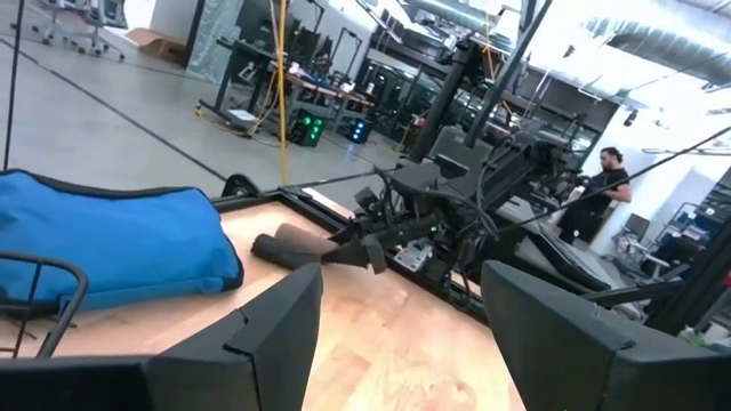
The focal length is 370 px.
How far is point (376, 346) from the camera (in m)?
0.50
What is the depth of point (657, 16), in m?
3.68
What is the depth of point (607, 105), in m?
4.86
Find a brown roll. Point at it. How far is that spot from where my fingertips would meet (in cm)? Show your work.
Where the fingertips would meet: at (402, 273), depth ≈ 11.0 cm
Brown roll: at (305, 241), depth ≈ 63.5 cm
Forward = object depth − fingertip depth = 63.5 − 11.0 = 52.5 cm
Right of the fingertips ≈ -11.8 cm
Down from the fingertips ≈ 3.6 cm
Distance = √(forward² + right² + down²) = √(52.5² + (-11.8)² + 3.6²) = 53.9 cm
